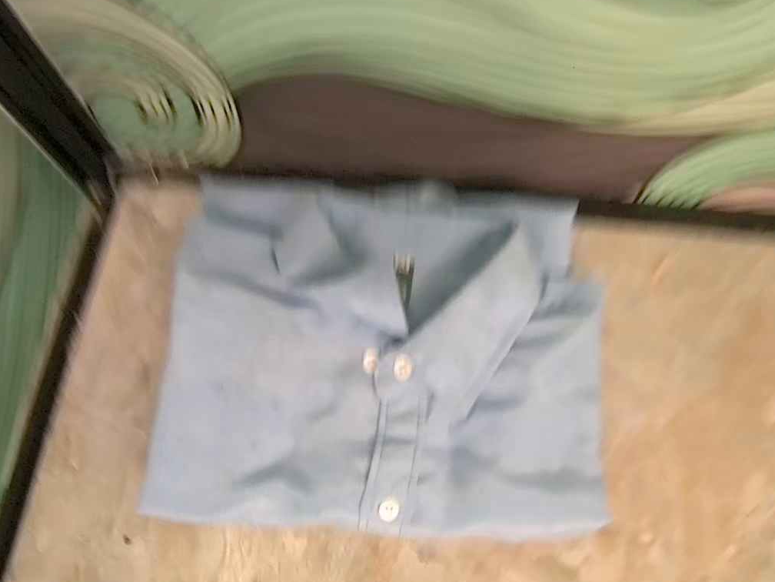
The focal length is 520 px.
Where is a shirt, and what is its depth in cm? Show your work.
Pixel: (382, 387)
Endpoints: (169, 352), (599, 365)
Apparent span = √((599 - 169)² + (365 - 352)²) = 430 px
True span ≈ 26.2 cm
Distance = focal length × true span / apparent span = 520 × 26.2 / 430 = 31.7 cm
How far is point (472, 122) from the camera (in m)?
0.381
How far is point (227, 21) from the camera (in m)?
0.320
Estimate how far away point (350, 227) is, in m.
0.354
